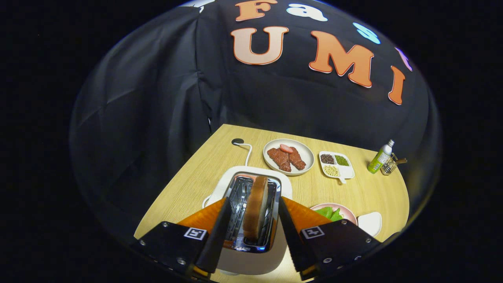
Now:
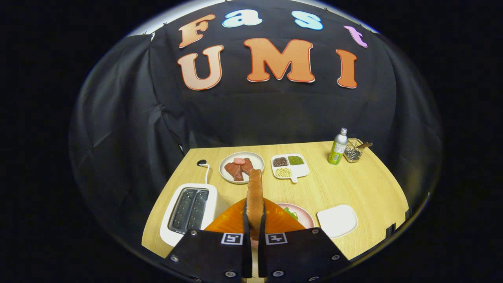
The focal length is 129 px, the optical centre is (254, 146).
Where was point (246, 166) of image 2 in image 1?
[294, 156]
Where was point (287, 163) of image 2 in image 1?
[335, 162]
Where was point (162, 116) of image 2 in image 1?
[198, 84]
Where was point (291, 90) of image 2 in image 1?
[347, 89]
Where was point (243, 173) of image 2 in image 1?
[290, 164]
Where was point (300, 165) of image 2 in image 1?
[346, 167]
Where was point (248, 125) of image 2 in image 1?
[295, 113]
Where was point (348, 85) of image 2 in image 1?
[395, 101]
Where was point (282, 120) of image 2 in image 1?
[331, 117]
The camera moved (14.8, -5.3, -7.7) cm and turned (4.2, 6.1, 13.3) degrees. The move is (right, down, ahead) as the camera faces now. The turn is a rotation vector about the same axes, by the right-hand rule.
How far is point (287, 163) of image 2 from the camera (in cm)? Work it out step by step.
Same point in image 1: (335, 162)
Lens distortion: too large to triangulate
Depth ≈ 57.9 cm
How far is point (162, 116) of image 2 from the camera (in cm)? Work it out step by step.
Same point in image 1: (198, 84)
Lens distortion: too large to triangulate
Depth ≈ 73.5 cm
